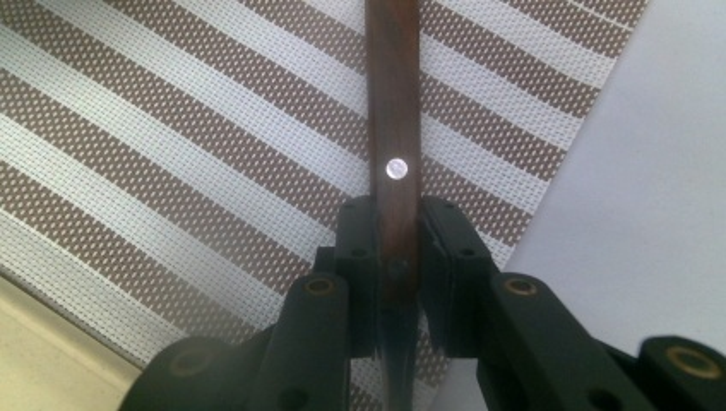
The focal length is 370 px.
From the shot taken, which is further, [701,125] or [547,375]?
[701,125]

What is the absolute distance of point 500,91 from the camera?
0.368 ft

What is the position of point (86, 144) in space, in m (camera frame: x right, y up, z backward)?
(-0.081, 0.018, -0.108)

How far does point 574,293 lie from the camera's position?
0.105m

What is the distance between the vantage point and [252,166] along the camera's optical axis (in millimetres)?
109

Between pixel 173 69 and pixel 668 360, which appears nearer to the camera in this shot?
pixel 668 360

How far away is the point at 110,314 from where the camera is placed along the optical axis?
0.336ft

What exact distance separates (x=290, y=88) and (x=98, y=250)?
0.072 metres

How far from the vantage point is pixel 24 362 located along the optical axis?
0.099 meters

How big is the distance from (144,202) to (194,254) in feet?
0.070

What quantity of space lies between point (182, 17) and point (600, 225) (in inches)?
5.52

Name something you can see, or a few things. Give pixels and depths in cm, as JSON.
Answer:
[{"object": "mat", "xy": [172, 129], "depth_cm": 10.9}]

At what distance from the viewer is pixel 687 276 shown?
0.106 m

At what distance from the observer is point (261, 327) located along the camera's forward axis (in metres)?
0.103

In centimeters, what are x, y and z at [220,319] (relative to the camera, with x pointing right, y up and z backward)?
(-3.9, -3.2, -10.3)

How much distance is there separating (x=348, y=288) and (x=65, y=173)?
9.5cm

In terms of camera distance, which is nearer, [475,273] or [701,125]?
[475,273]

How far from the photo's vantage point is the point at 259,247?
10.6 centimetres
